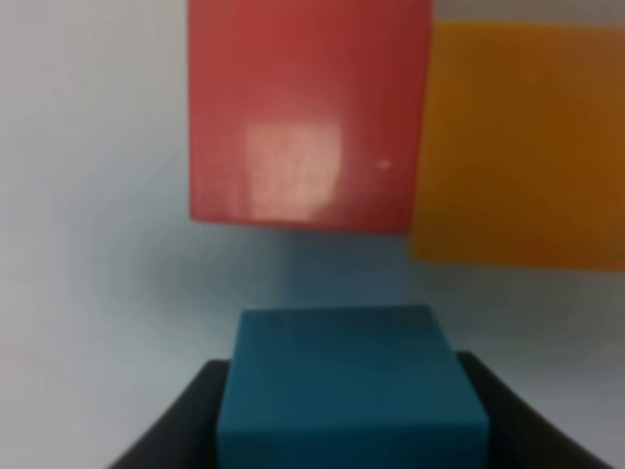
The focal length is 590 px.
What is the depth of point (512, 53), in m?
0.095
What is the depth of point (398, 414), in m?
0.090
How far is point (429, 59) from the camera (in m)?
0.096
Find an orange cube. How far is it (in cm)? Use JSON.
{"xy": [522, 142], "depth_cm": 9.9}
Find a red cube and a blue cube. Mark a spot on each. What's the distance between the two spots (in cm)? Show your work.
Red cube: pixel (311, 111), depth ≈ 10.0 cm
Blue cube: pixel (352, 386), depth ≈ 9.8 cm
Gap across the image ≈ 4.7 cm
Depth gap = 10.0 − 9.8 = 0.2 cm
Straight-line distance = √(gap across the image² + depth gap²) = √(4.7² + 0.2²) = 4.7 cm
